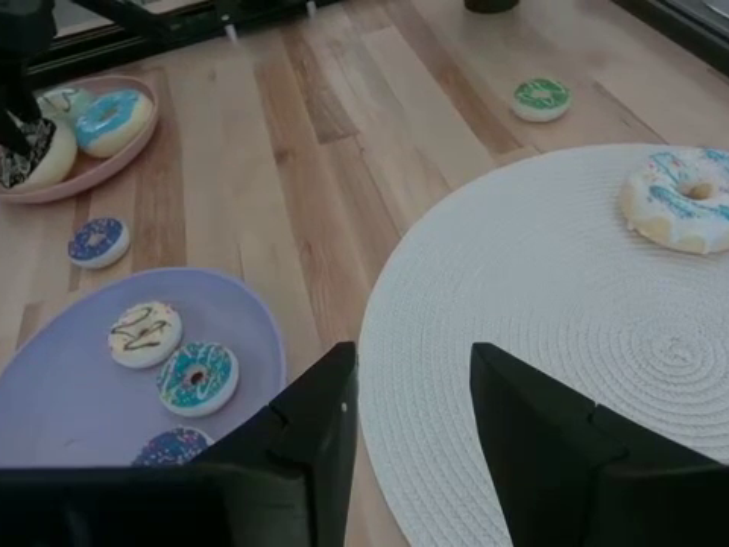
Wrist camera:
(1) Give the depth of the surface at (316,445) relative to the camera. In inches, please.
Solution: 2.5 inches
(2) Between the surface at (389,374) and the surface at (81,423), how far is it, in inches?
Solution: 7.7 inches
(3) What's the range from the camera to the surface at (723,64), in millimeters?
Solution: 431 millimeters
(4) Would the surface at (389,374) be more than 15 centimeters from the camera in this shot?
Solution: yes
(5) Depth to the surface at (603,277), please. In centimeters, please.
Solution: 32.0 centimeters
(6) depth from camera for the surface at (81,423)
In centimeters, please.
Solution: 30.9 centimeters
